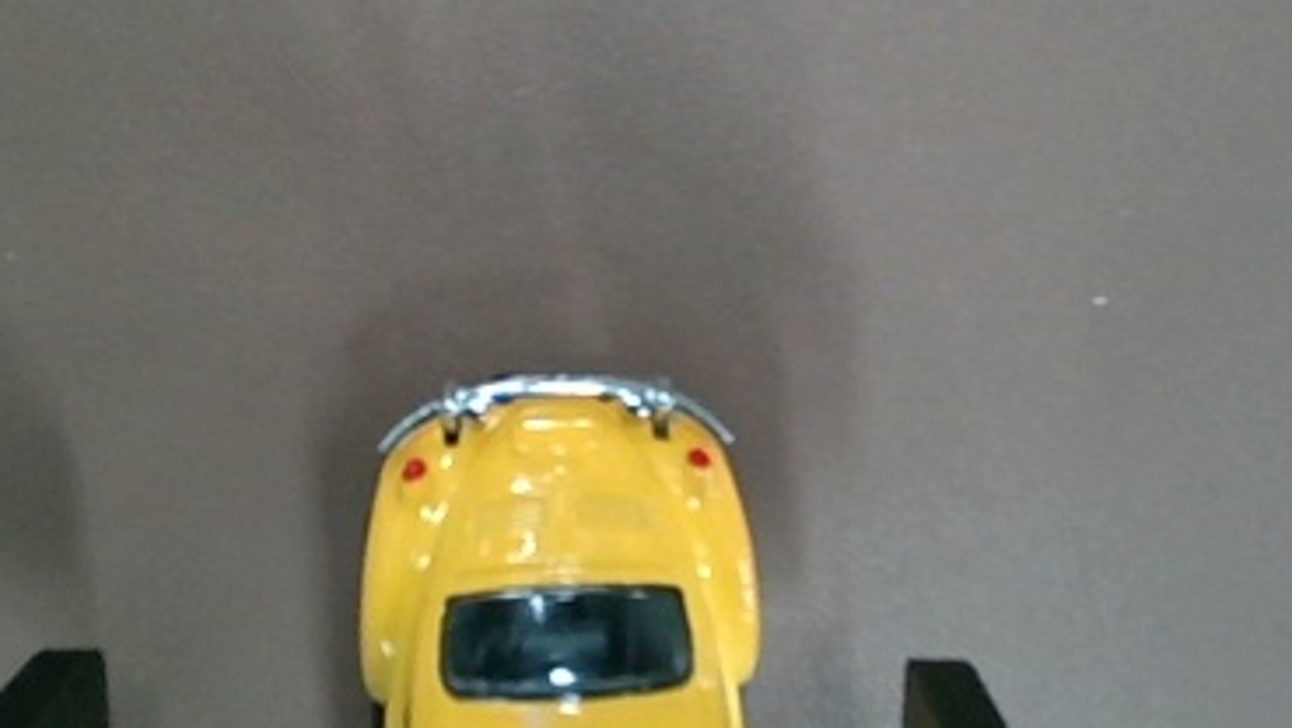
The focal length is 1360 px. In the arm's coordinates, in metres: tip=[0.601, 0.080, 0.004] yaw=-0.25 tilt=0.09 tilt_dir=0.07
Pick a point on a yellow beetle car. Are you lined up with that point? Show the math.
Yellow beetle car: pixel (554, 610)
Going straight down, the gripper lands at: (517, 691)
Error right in the image ≈ 0.004 m
Error up in the image ≈ 0.017 m
Image right, in the arm's axes = (cos(yaw), sin(yaw)) = (cos(-0.25), sin(-0.25)) = (0.969, -0.247)
Image up, in the arm's axes = (-sin(yaw), cos(yaw)) = (0.247, 0.969)
Move = error right × image right + error up × image up = 0.004 × (0.969, -0.247) + 0.017 × (0.247, 0.969) = (0.008, 0.015) m
Target = tip + move = (0.601, 0.080) + (0.008, 0.015) = (0.609, 0.095) m
Length of the move = √(0.008² + 0.015²) = 0.017 m
Lined up (within 0.02 m)? 0.017 < 0.02, so yes
